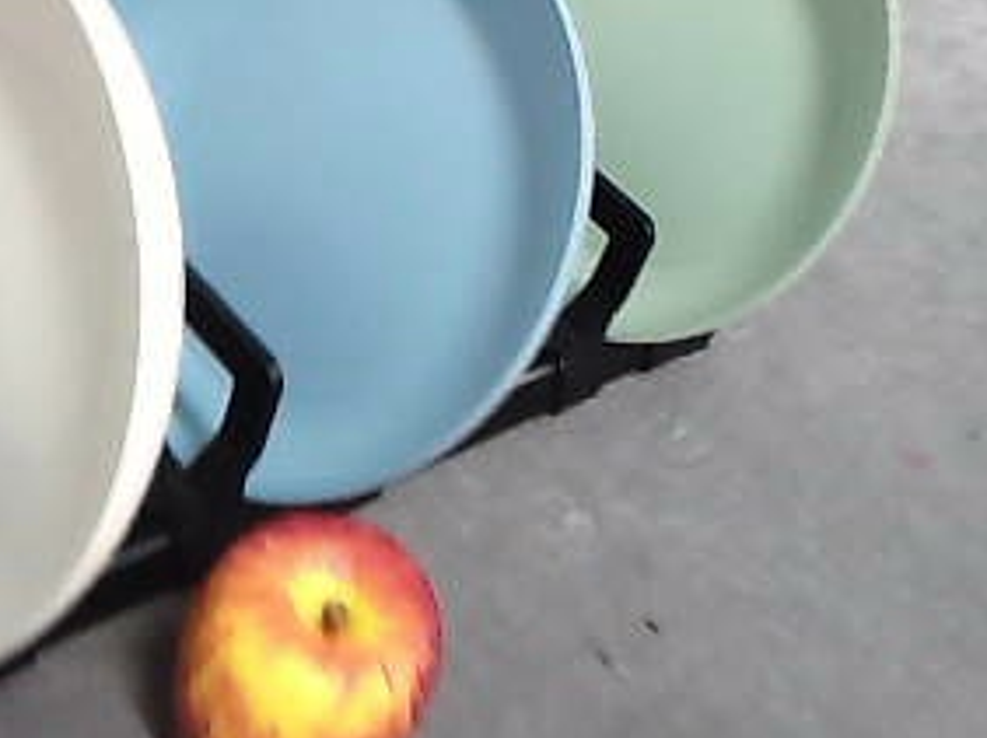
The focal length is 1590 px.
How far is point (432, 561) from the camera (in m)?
0.528
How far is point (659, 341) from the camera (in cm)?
58.4
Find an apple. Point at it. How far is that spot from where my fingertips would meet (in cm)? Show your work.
Where the fingertips would meet: pixel (514, 707), depth ≈ 13.3 cm
Apple: pixel (316, 627), depth ≈ 41.7 cm
Ahead = object depth - fingertip depth = 41.7 - 13.3 = 28.4 cm
Right of the fingertips ≈ -5.2 cm
Down from the fingertips ≈ 3.7 cm
Total distance = √(ahead² + right² + down²) = √(28.4² + (-5.2)² + 3.7²) = 29.1 cm
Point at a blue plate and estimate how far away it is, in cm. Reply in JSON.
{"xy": [355, 36], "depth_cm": 50.3}
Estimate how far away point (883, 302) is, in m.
0.708
